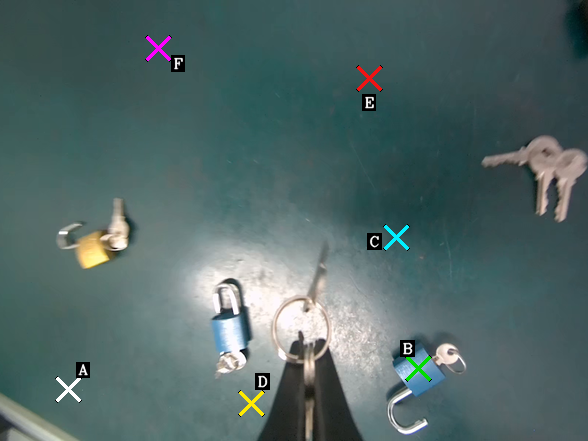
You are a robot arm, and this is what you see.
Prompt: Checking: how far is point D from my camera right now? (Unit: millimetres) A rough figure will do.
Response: 208 mm

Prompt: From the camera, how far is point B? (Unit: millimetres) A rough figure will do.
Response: 163 mm

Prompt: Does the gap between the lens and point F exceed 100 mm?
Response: yes

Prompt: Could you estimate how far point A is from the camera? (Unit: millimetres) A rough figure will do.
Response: 253 mm

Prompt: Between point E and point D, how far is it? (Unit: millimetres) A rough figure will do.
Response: 247 mm

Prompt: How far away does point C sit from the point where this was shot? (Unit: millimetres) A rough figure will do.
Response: 168 mm

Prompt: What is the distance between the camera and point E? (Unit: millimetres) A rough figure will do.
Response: 161 mm

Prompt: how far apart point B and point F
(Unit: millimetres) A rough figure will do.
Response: 289 mm

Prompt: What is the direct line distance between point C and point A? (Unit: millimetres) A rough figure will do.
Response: 325 mm

